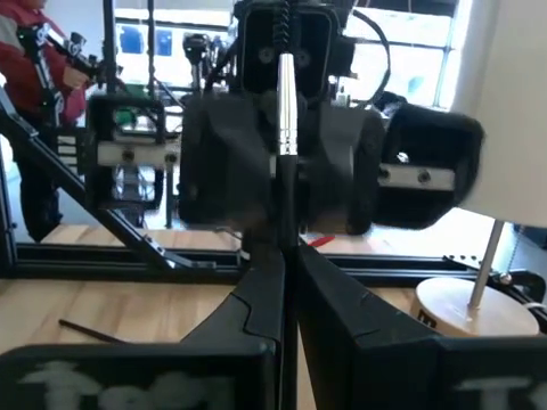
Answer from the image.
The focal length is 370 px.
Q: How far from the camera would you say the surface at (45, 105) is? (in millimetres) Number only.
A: 1457
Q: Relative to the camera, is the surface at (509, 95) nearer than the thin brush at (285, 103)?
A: no
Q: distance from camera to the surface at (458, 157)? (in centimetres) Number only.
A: 18.1
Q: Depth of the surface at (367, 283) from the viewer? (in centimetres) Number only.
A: 55.8
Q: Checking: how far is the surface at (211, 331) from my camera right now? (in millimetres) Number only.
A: 60
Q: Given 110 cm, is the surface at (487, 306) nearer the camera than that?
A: yes
